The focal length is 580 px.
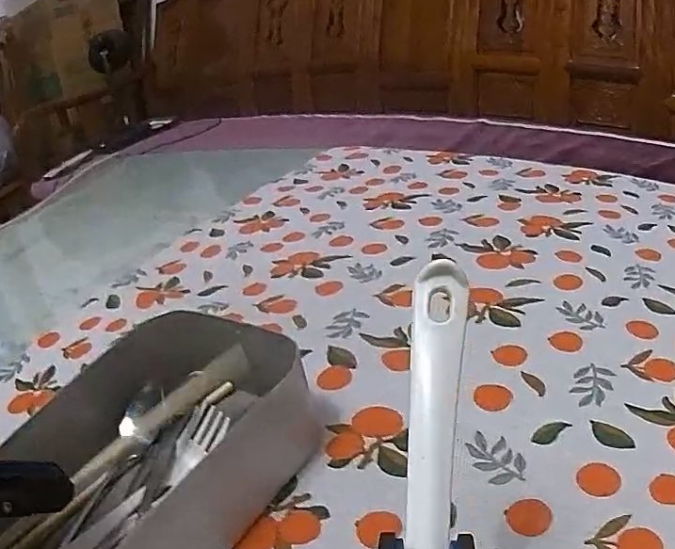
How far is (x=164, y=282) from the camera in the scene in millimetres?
513

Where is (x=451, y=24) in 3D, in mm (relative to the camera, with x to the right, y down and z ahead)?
(247, -616, 1299)

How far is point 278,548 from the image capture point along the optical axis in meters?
0.24

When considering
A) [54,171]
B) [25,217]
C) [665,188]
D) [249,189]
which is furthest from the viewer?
[54,171]

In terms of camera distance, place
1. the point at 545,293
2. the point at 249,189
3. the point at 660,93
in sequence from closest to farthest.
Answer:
the point at 545,293
the point at 249,189
the point at 660,93

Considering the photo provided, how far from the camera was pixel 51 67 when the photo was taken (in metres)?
1.77

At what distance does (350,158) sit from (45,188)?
1.24 meters

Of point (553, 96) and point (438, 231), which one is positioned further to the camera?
point (553, 96)

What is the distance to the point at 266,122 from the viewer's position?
1.56 metres

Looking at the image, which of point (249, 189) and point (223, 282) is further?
point (249, 189)

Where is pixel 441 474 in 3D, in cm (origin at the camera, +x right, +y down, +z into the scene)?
(2.5, 4.8, 13.2)

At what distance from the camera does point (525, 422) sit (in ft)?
0.92

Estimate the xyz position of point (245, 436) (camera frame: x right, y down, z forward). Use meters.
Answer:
(-0.041, 0.068, 0.241)

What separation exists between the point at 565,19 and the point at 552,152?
38.4 cm

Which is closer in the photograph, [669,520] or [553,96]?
[669,520]

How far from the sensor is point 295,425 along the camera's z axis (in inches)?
10.65

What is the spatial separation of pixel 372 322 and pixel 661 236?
0.26 metres

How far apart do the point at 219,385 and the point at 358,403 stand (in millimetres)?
88

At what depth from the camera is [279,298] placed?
44.1 cm

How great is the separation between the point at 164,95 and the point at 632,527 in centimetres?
207.7

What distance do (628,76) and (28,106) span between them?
1836 mm

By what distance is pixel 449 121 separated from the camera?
1.27 metres

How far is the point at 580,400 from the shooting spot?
0.940 feet
